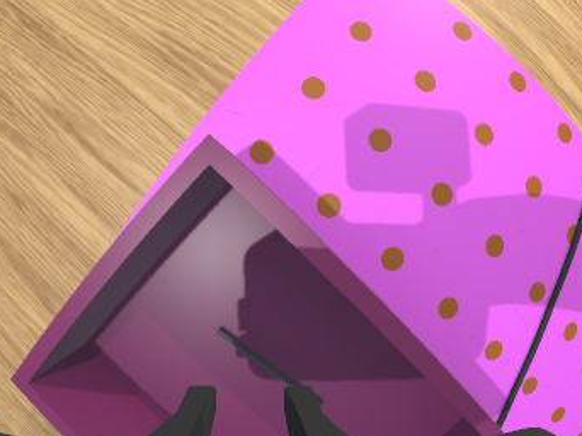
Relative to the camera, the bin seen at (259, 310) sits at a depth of 17 cm.
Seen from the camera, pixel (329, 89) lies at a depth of 17 cm.
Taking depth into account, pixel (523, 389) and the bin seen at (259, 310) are 16 cm apart.
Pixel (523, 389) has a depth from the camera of 18 cm.
